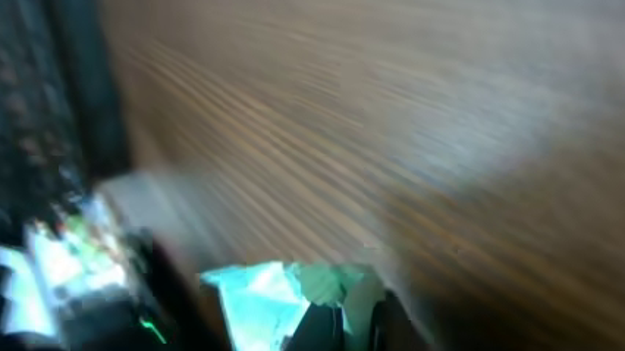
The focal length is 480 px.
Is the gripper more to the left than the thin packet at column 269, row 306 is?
No.

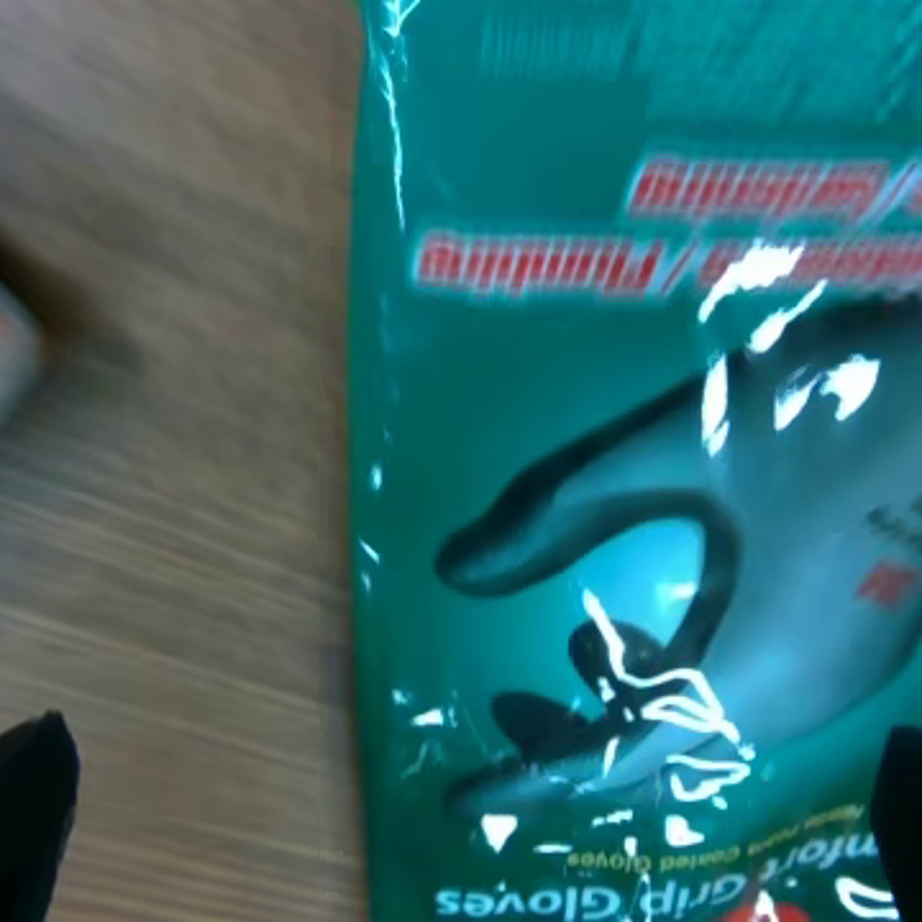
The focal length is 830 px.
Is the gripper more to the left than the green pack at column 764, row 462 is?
Yes.

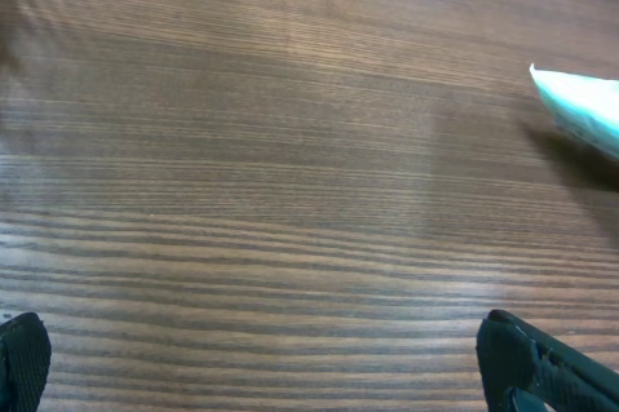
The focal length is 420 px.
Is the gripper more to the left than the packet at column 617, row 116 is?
Yes.

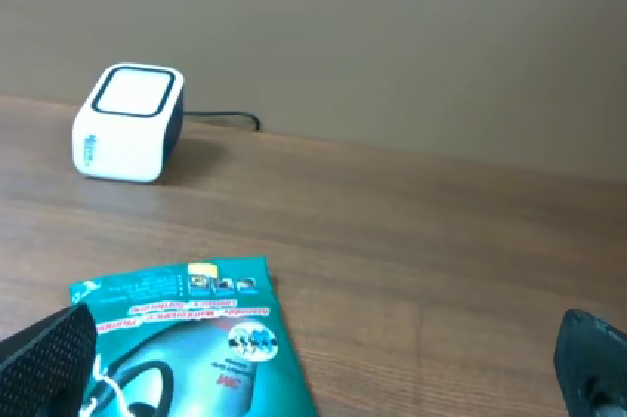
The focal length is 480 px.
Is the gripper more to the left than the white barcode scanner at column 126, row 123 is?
No.

